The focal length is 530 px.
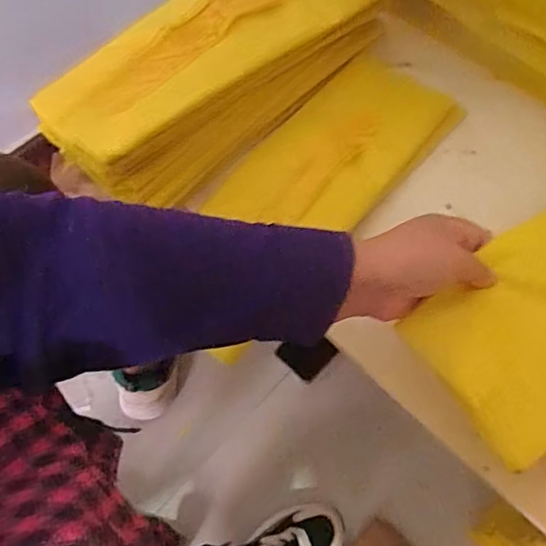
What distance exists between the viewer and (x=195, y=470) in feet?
2.731

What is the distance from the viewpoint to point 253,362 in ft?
2.915

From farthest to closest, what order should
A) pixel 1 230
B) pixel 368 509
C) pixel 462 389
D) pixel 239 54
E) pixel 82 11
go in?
1. pixel 82 11
2. pixel 368 509
3. pixel 239 54
4. pixel 462 389
5. pixel 1 230

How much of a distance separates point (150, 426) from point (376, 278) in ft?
2.053

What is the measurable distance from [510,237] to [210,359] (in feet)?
1.945

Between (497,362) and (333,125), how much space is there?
298 millimetres

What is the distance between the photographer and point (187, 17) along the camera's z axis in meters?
0.506

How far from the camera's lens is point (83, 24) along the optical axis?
0.902 meters

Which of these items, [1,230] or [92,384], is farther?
[92,384]

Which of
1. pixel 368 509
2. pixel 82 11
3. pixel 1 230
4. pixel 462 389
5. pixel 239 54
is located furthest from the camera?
pixel 82 11

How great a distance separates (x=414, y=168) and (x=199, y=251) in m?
0.301

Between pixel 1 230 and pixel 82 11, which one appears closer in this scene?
pixel 1 230

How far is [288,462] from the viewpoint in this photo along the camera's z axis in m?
0.831

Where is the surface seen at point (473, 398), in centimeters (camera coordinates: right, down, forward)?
(13.5, 8.4, 35.2)

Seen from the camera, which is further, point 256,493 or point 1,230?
point 256,493

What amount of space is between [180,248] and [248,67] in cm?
23.9

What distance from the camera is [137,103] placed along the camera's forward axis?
48.3 centimetres

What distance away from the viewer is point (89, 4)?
875 millimetres

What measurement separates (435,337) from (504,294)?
0.064m

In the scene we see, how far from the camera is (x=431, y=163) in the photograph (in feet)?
1.796

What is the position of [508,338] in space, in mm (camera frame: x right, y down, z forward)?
(168, 47, 370)

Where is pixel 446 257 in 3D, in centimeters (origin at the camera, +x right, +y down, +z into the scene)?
(11.9, -1.0, 35.6)

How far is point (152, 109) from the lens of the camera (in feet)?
1.566
